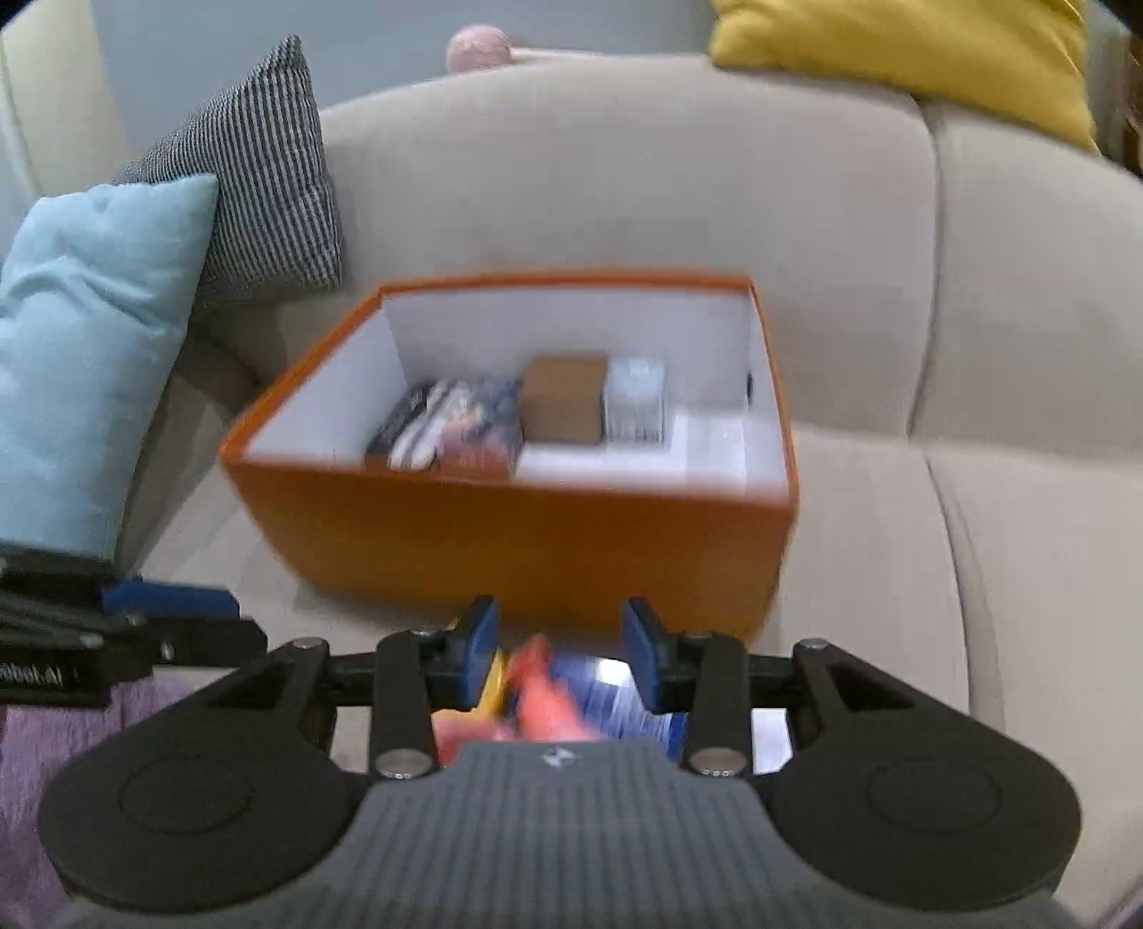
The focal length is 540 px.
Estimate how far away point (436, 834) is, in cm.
4.2
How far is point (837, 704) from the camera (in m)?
0.065
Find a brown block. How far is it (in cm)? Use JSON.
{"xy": [563, 407], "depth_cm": 38.3}
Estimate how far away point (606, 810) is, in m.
0.047
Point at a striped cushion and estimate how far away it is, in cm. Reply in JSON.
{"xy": [250, 171], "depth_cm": 35.6}
